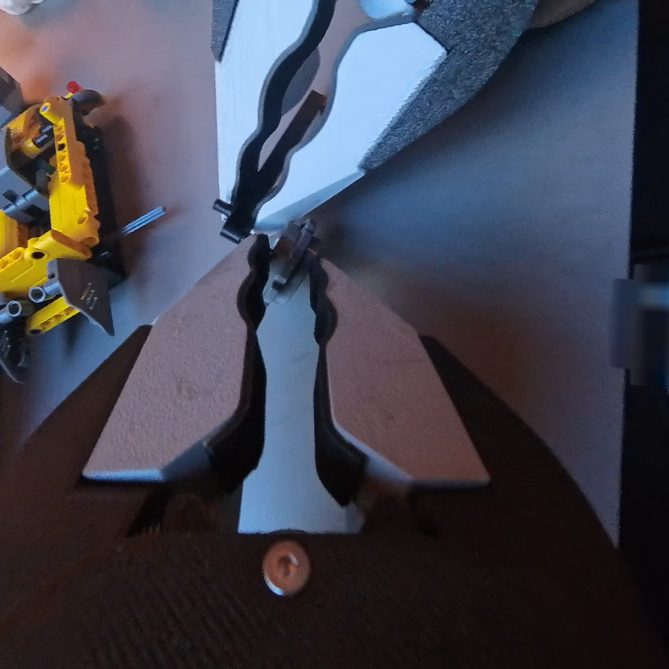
1. What's the range from the camera to the point at column 656, row 55?
[A] 43.9 centimetres
[B] 23.5 centimetres
[B]
2. Camera distance of the point at column 167, row 144?
[A] 22.3 centimetres
[B] 39.9 centimetres
[A]
3. What's the camera's distance to the point at column 269, row 452?
[A] 29.6 centimetres
[B] 16.3 centimetres
[B]
4. Where along the depth axis is the point at column 580, row 303, counting from the camera?
[A] 28.4 centimetres
[B] 14.5 centimetres
[C] 7.4 centimetres
[B]
